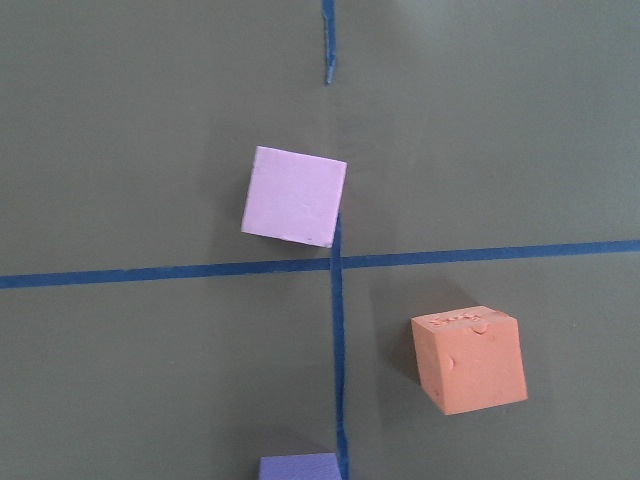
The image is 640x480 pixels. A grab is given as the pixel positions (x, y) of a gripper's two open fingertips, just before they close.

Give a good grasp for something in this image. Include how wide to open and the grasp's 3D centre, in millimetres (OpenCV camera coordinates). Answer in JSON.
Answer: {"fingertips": [[237, 189], [348, 210]], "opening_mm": 88, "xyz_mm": [-21, -33, 363]}

